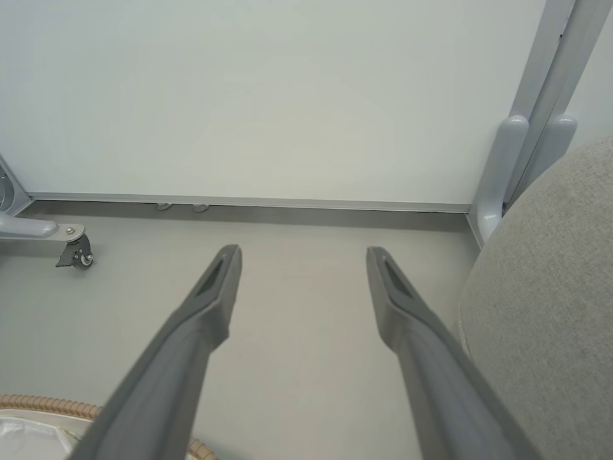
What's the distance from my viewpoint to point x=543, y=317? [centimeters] Somewhere near 20.5 cm.
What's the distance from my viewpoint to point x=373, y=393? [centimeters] Somewhere near 40.2 cm.
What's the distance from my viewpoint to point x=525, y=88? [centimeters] Somewhere near 42.8 cm.
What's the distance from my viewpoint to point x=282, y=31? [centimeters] Somewhere near 41.3 cm.
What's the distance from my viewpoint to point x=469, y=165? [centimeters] Somewhere near 50.9 cm.
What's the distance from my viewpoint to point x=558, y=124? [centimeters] Somewhere near 44.8 cm.
